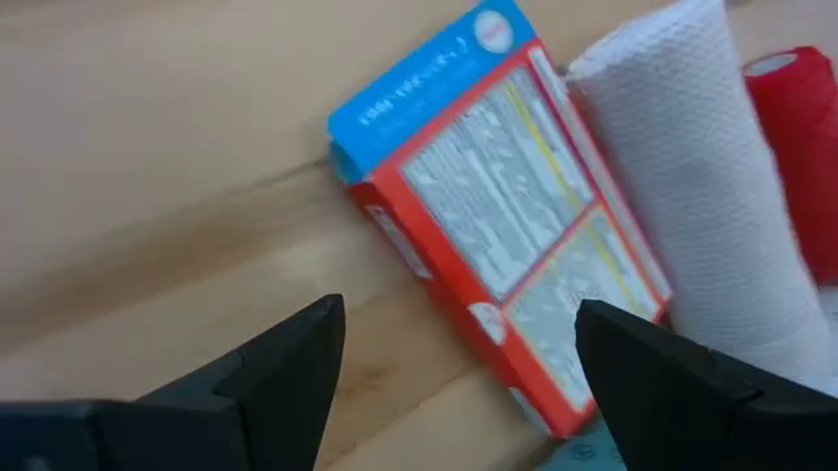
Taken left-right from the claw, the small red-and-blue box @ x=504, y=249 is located 0.015 metres to the right.
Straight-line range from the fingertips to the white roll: 0.097 metres.
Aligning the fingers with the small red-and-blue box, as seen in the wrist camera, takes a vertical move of 0.007 metres up.
